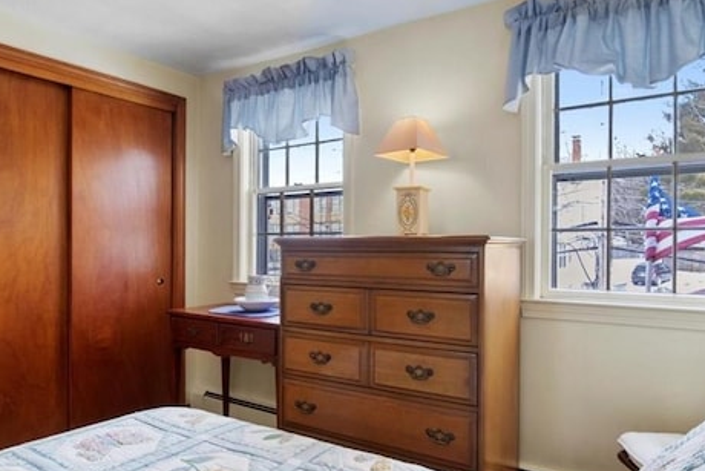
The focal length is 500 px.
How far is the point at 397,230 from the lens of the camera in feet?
8.62

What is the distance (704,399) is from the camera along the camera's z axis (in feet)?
6.28

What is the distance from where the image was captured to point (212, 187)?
141 inches

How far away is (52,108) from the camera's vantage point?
293 cm

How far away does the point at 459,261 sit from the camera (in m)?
1.92

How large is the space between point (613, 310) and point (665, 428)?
52 cm

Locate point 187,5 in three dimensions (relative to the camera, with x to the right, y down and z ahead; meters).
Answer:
(-0.84, -1.18, 2.62)

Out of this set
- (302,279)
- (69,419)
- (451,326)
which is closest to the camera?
(451,326)

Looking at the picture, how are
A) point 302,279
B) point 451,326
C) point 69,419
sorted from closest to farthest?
1. point 451,326
2. point 302,279
3. point 69,419

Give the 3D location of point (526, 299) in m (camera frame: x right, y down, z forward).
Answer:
(0.82, 0.30, 2.30)

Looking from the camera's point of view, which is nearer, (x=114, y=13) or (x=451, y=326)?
(x=451, y=326)

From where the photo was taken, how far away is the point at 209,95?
11.9 ft

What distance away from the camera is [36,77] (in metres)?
2.84

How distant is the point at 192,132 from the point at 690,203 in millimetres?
3092

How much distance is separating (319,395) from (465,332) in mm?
775

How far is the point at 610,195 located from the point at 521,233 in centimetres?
42

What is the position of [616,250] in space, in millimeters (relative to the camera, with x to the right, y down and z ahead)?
(1187, 70, 2183)

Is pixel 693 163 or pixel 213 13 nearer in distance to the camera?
pixel 693 163

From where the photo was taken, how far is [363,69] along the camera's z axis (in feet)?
9.45

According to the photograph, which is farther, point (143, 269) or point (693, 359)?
point (143, 269)

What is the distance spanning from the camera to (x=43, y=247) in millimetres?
2869

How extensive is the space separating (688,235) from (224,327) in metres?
2.27

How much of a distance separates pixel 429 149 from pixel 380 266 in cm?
68
